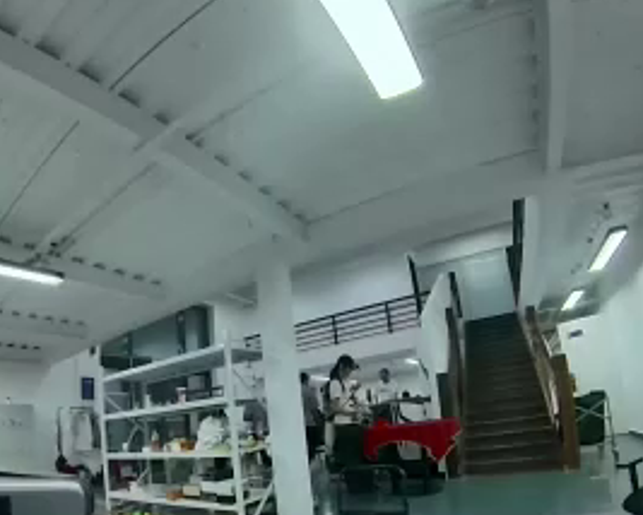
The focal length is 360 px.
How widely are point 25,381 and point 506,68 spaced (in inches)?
292.70

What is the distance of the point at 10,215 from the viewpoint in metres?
2.375

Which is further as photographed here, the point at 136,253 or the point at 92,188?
the point at 136,253

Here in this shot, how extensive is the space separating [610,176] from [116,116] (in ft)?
12.021

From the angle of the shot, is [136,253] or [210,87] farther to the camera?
[136,253]

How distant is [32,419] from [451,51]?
7.253 m

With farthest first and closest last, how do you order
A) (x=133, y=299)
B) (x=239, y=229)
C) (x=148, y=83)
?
(x=133, y=299), (x=239, y=229), (x=148, y=83)

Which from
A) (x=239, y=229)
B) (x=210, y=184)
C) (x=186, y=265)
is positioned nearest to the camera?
(x=210, y=184)

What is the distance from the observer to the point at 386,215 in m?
3.004

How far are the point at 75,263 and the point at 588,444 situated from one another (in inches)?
229.34

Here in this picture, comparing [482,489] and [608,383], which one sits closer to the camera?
[482,489]

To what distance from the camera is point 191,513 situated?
2.901 metres

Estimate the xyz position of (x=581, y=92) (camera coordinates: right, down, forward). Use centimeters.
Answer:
(157.6, -110.9, 204.0)

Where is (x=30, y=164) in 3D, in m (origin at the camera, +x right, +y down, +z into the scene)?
(-1.828, -0.704, 2.031)

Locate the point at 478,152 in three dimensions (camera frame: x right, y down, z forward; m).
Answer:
(1.110, -0.789, 2.602)

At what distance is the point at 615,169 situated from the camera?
2728 millimetres

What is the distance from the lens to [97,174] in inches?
90.40

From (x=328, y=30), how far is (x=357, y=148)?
889 millimetres

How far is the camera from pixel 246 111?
2.109m

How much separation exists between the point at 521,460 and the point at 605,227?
2.880 metres

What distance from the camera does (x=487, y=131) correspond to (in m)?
2.402

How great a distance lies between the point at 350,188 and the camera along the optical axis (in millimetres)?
2906

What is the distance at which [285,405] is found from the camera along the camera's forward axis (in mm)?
2849
